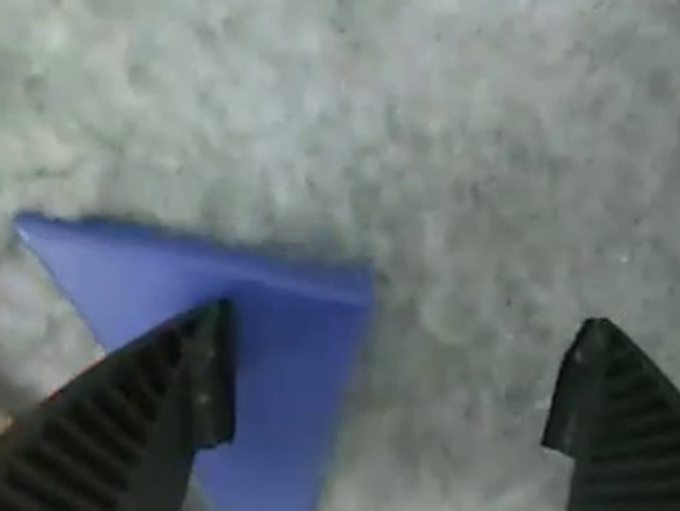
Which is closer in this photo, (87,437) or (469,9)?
(87,437)

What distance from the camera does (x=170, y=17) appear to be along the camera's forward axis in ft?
0.372

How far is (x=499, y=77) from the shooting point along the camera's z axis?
123mm

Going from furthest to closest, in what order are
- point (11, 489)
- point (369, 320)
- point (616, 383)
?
1. point (369, 320)
2. point (616, 383)
3. point (11, 489)

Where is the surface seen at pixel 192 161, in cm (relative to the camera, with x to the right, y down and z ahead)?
(-2.0, -1.2, 12.1)

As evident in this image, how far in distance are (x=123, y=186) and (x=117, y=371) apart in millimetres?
27

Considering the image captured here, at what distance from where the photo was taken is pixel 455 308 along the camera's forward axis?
0.134 m

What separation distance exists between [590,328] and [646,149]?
28 millimetres

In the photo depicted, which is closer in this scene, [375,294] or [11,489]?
[11,489]

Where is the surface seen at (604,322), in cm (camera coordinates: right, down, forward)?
(3.3, 0.8, 12.1)

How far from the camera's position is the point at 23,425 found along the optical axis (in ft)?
0.315

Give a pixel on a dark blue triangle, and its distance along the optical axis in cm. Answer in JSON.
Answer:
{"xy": [296, 330], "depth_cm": 12.5}

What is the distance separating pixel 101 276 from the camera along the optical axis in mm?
120

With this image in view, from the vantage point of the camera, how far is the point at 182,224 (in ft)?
0.405

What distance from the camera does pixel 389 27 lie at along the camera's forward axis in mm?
119

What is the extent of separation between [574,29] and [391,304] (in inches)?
1.78

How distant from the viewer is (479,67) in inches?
4.82

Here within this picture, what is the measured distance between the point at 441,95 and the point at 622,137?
0.086 feet
